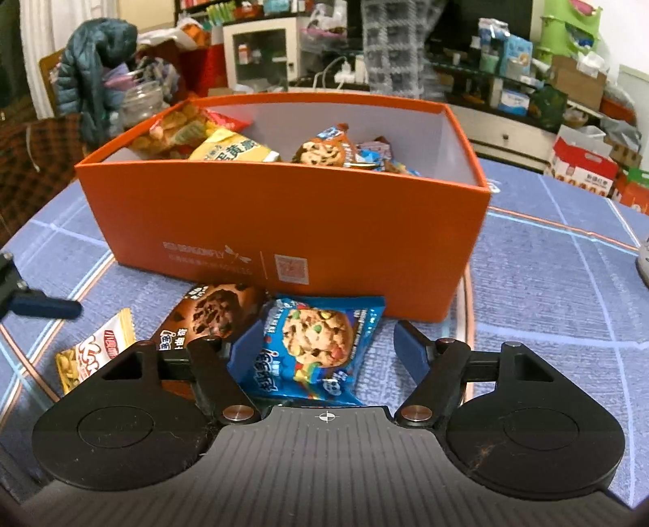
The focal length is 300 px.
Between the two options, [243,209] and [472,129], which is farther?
[472,129]

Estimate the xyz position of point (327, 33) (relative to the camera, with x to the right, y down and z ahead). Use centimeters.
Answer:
(-2.4, -113.8, 126.3)

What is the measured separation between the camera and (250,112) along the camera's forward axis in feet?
0.94

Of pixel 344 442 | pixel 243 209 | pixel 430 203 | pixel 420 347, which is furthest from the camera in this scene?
pixel 243 209

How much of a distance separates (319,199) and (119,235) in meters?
0.18

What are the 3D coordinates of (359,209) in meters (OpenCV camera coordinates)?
(0.013, -0.021, 0.143)

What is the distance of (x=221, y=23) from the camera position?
4.351 ft

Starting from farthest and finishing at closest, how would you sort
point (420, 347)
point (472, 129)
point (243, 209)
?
point (472, 129)
point (243, 209)
point (420, 347)

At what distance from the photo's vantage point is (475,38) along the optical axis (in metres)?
1.07

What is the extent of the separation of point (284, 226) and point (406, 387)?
4.51 inches

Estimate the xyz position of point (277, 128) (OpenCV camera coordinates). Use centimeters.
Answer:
(-5.7, -13.0, 29.1)

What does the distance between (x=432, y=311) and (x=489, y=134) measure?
1357 millimetres

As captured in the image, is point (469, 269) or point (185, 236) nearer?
point (185, 236)

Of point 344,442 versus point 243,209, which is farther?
point 243,209

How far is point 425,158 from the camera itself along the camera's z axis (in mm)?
281

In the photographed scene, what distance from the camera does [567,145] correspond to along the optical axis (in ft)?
3.13

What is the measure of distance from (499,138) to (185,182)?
4.737 feet

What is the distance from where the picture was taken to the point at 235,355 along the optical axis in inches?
3.70

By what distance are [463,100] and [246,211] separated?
1.42 meters

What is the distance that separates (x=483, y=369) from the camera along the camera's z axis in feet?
0.27

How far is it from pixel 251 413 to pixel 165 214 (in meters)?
0.16

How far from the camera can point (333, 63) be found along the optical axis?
1330mm

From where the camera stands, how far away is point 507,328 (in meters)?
0.19
